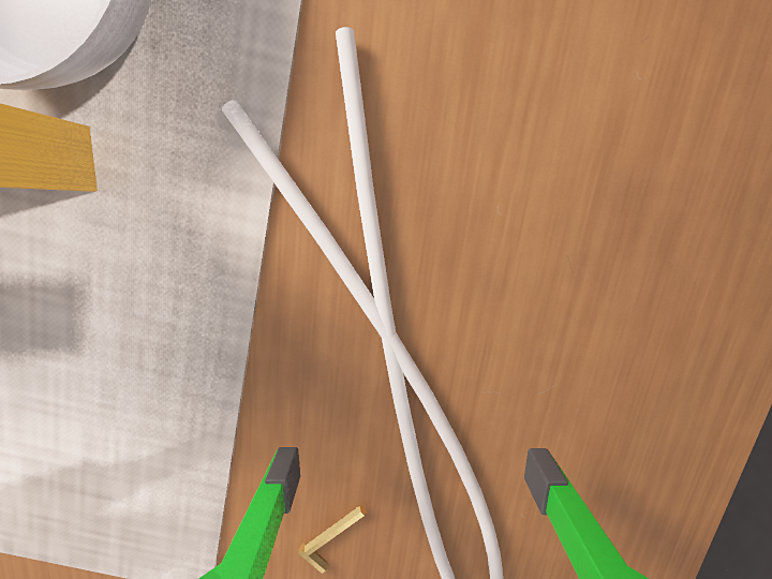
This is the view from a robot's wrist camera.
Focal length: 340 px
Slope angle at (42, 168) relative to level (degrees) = 90
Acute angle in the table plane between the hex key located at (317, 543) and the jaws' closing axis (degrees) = 42
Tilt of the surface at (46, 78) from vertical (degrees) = 6
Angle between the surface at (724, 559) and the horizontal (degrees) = 90
